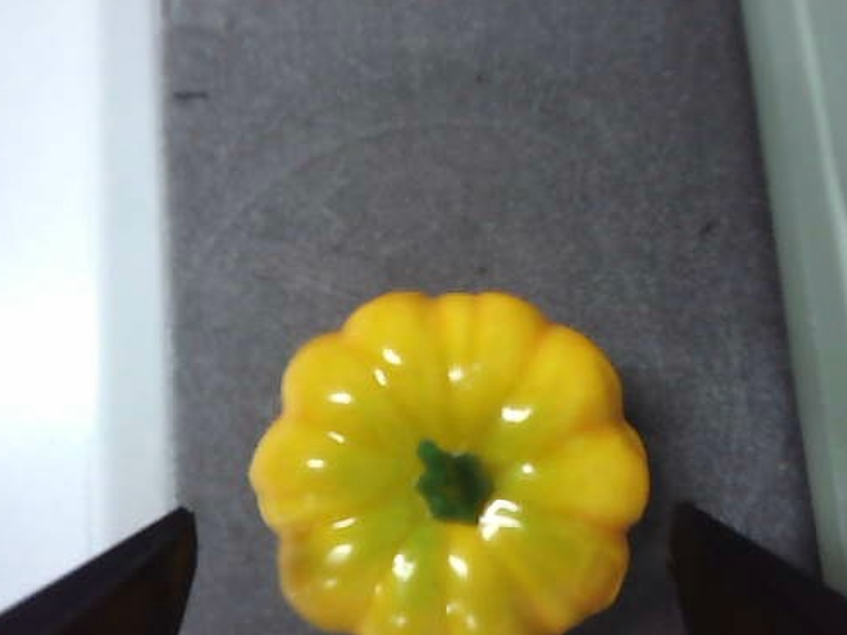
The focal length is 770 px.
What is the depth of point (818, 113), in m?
0.15
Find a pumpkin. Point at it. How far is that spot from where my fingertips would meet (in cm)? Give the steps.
Where the fingertips would meet: at (439, 532), depth ≈ 12.3 cm
Pumpkin: at (452, 483), depth ≈ 13.2 cm
Ahead = object depth - fingertip depth = 13.2 - 12.3 = 0.9 cm
Right of the fingertips ≈ 0.2 cm
Down from the fingertips ≈ -0.6 cm
Total distance = √(ahead² + right² + down²) = √(0.9² + 0.2² + (-0.6)²) = 1.1 cm
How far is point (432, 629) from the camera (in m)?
0.13
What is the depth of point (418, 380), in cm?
13.5
